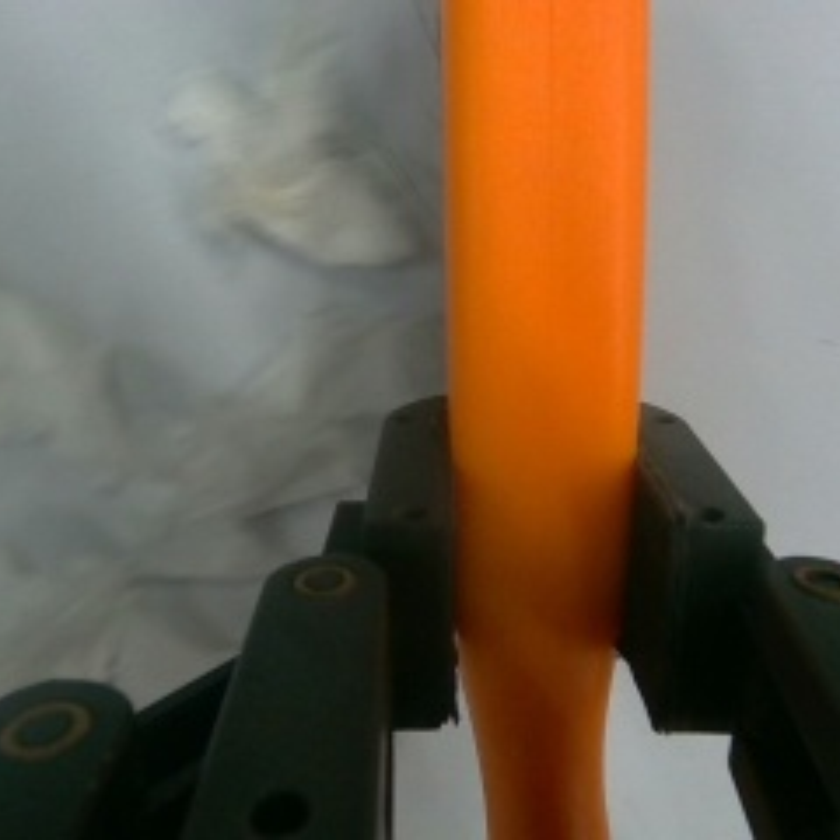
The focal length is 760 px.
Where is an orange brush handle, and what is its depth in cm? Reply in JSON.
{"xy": [547, 57], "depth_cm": 7.6}
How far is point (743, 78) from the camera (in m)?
0.161
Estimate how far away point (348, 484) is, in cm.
14.6
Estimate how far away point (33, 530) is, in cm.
13.4
